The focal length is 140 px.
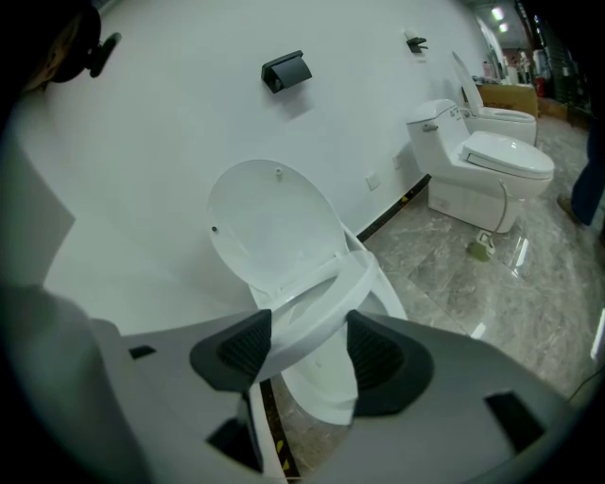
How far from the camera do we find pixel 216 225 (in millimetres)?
375

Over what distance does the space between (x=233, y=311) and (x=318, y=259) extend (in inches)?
33.46

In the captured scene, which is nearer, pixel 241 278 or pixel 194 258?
pixel 241 278

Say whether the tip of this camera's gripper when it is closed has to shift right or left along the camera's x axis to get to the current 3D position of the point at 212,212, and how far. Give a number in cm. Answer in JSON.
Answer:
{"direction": "left", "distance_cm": 26.5}

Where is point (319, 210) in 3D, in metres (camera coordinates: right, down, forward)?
(0.034, -0.081, 0.379)

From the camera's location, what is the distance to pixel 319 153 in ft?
2.051

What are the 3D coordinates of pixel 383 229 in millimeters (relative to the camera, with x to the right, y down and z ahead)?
(548, -79, 959)

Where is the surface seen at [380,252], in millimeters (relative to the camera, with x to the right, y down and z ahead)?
(469, 82, 858)

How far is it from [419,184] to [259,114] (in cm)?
118.8

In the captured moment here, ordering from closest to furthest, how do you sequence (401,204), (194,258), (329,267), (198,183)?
(329,267), (198,183), (194,258), (401,204)

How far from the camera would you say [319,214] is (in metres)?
0.384

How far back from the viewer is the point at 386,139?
2.235 ft

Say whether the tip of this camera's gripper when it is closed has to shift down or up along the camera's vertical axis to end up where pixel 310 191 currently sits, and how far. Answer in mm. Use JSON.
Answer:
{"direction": "up", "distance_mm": 178}

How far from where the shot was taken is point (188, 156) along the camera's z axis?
0.445 m

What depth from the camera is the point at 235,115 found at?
439 millimetres

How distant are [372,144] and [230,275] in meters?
1.128

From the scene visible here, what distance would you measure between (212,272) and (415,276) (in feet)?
3.703

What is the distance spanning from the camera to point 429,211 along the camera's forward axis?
0.805 metres

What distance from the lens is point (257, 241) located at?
1.357ft

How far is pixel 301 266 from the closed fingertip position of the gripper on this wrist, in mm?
352

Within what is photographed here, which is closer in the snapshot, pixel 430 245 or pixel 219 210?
pixel 219 210

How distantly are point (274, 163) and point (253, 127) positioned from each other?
0.359 m

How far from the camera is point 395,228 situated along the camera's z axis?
2.952ft

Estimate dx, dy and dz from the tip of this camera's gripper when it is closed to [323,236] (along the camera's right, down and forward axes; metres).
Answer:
(0.055, -0.063, 0.310)

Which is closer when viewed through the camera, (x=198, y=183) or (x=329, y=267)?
(x=329, y=267)

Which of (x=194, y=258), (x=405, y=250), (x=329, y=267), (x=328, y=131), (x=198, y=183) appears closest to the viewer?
(x=329, y=267)

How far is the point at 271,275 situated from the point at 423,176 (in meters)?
1.295
